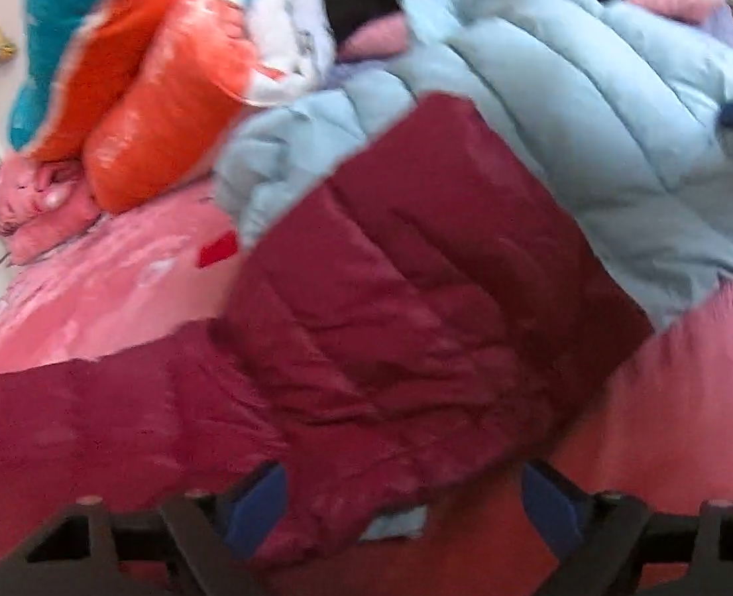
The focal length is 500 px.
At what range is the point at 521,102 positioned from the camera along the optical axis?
21.0 cm

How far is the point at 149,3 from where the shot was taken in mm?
432

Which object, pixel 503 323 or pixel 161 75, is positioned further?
pixel 161 75

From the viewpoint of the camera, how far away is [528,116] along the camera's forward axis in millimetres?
207

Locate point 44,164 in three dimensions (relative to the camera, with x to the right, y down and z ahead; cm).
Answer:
(-62.4, -27.4, 78.3)

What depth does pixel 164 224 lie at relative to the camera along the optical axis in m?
0.58

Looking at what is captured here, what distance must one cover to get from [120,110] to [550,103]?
0.56 meters

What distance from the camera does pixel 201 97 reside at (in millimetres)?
464

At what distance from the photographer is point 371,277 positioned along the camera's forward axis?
0.18 m

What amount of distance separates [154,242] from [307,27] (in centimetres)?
30.0

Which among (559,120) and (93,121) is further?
(93,121)

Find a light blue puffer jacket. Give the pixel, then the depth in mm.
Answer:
(575, 88), 201 mm

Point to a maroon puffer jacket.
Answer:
(409, 300)

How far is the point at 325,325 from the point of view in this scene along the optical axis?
0.596 feet

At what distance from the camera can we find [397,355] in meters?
0.17

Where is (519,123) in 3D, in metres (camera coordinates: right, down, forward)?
(0.068, -0.082, 0.210)

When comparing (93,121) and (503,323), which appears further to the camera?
(93,121)

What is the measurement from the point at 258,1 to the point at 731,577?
58.5 cm

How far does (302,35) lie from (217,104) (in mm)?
121
